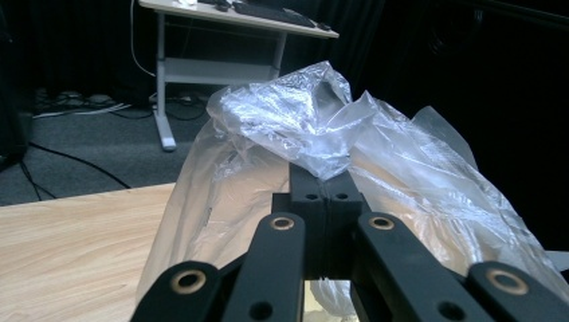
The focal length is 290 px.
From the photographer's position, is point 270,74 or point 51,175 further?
point 270,74

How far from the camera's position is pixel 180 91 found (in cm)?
215.9

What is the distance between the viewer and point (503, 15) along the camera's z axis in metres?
1.051

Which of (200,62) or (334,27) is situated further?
(334,27)

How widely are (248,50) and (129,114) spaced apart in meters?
0.878

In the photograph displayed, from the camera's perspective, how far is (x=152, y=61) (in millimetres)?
1745

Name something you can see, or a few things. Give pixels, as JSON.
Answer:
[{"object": "crinkled bag", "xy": [316, 128]}]

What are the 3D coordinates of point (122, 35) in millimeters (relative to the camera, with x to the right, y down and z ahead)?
(-919, -714, 1637)

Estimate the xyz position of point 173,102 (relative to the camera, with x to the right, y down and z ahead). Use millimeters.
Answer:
(-787, -417, 2057)

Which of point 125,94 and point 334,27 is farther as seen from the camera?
point 334,27

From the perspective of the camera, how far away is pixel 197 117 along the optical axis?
198.7cm

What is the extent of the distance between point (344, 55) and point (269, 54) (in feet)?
2.108

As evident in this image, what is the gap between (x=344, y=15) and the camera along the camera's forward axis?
201.2 centimetres

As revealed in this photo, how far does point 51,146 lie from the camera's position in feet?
4.637

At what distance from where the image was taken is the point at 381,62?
1.596m

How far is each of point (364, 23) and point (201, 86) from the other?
4.273 feet

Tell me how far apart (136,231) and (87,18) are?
168.9cm

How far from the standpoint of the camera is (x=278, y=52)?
1990 millimetres
